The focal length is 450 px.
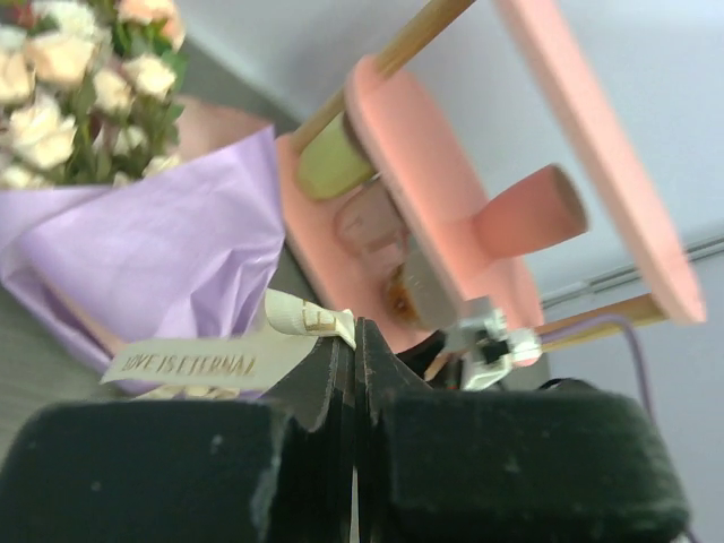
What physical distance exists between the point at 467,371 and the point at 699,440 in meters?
0.68

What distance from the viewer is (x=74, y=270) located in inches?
12.58

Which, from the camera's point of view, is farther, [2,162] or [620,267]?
[620,267]

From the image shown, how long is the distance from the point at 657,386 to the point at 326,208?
722mm

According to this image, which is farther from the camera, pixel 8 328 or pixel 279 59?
pixel 279 59

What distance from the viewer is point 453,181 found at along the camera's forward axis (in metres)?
0.52

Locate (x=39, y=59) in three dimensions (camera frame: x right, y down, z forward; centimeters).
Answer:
(-23.3, -15.4, 31.6)

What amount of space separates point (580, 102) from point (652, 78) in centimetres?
35.8

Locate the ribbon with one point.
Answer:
[192,364]

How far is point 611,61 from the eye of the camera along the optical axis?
1.922ft

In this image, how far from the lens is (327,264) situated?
0.56m

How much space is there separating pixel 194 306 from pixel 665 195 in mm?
794

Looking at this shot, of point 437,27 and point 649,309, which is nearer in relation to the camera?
point 649,309

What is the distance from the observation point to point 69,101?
337 mm

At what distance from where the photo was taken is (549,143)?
705 millimetres

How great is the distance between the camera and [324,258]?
56.3cm

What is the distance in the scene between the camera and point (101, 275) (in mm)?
337

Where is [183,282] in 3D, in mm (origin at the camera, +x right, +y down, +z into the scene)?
(-153, 7, 379)
